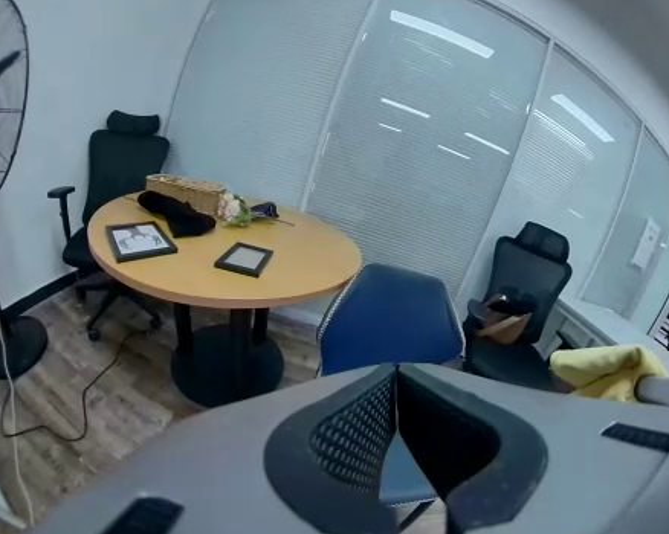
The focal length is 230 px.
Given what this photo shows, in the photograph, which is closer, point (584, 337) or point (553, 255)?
point (553, 255)

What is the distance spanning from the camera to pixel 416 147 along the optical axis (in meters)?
1.077

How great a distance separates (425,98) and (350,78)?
1.359ft

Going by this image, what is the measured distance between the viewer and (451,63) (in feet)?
2.839

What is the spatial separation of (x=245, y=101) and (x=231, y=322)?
1.182 meters

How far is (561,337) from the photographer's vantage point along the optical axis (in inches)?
31.89

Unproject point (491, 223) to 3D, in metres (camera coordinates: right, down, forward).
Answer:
(0.919, -0.258, 1.143)

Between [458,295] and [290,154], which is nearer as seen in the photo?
[290,154]

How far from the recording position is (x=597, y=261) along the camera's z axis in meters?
1.051

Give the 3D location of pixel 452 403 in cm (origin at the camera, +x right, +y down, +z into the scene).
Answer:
(3.8, 4.9, 6.6)

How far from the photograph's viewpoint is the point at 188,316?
1065 millimetres

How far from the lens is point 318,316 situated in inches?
61.52

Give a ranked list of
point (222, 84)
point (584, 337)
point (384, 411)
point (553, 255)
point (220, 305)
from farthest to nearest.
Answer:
point (584, 337) → point (222, 84) → point (553, 255) → point (220, 305) → point (384, 411)

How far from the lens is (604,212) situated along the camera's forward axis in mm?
921

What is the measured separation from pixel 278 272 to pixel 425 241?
3.073 ft

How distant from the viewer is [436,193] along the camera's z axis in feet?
3.753

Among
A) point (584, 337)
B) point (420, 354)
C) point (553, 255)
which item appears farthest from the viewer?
point (584, 337)

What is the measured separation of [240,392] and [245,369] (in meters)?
0.140

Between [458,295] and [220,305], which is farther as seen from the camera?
[458,295]

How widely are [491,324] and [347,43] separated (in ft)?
5.595

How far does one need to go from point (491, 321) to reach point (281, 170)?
4.621ft

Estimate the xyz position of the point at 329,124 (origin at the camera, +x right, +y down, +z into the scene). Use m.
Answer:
(-0.056, -0.756, 1.117)

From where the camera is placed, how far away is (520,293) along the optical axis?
1044 mm
